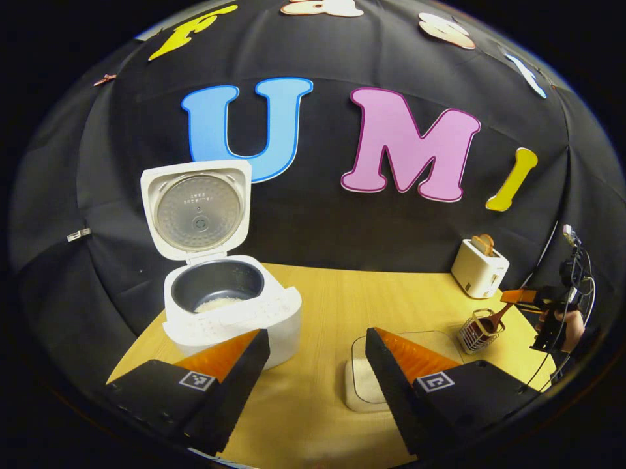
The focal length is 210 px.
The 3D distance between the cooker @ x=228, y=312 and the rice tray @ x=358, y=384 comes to 26.6cm.
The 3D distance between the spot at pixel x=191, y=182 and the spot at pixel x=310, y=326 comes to 45.5cm.
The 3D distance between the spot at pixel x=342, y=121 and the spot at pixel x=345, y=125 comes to 1.3cm.
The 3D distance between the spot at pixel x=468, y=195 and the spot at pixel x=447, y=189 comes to 8.8cm.
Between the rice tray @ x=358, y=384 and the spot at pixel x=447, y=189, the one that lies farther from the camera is the spot at pixel x=447, y=189.
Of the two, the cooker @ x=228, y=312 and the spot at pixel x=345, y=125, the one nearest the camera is the cooker @ x=228, y=312.
